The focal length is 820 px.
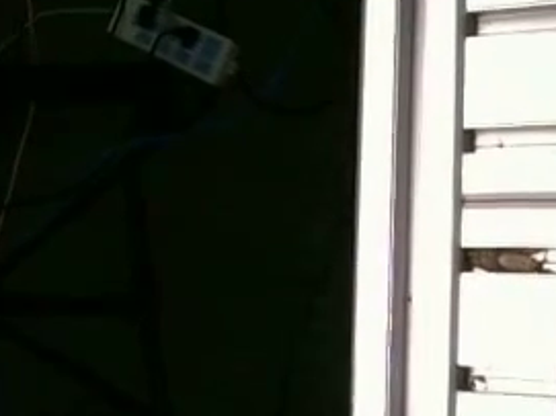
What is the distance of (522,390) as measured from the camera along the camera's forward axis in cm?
24.9

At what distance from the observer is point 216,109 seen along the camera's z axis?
122.3 cm

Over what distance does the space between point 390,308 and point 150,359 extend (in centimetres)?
100.7

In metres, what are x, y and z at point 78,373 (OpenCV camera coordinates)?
(-0.307, 0.259, 1.279)

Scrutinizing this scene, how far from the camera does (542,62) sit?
0.253 meters

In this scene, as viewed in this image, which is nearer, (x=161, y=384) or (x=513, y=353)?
(x=513, y=353)

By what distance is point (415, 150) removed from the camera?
0.267 metres

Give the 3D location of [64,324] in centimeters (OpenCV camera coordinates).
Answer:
(-33.2, 18.5, 130.3)

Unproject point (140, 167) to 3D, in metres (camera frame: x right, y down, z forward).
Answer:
(-0.206, -0.060, 1.273)

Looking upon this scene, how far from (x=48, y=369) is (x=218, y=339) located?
313mm

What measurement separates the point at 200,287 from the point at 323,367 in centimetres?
22.3

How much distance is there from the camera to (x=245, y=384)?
3.777ft

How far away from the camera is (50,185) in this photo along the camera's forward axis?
1349mm

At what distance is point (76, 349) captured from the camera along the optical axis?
4.222 feet

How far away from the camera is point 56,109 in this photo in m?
1.362

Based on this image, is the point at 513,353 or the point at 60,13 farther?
the point at 60,13

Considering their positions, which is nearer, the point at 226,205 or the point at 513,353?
the point at 513,353

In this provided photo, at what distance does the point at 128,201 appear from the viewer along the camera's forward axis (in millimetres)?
1275

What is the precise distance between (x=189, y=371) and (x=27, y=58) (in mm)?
595

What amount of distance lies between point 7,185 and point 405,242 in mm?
1226

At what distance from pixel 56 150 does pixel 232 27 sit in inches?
14.10
